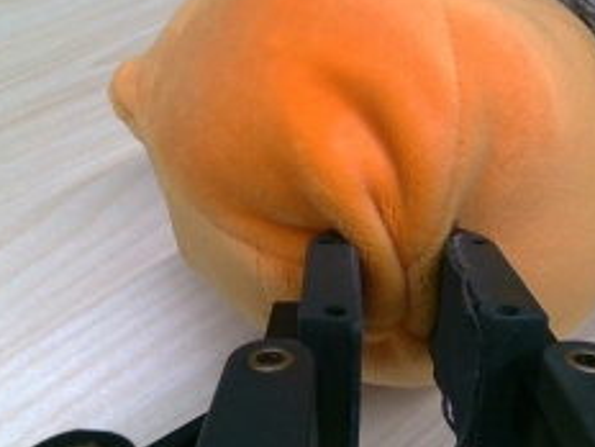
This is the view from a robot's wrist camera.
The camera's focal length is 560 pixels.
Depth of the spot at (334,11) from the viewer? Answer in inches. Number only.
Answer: 3.8
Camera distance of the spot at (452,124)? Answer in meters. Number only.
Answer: 0.094
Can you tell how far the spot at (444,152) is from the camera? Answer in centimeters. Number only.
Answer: 9.5
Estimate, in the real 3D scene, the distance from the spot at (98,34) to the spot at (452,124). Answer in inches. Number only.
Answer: 8.8
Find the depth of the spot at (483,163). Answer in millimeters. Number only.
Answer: 104
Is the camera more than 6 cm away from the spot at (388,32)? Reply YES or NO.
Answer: YES
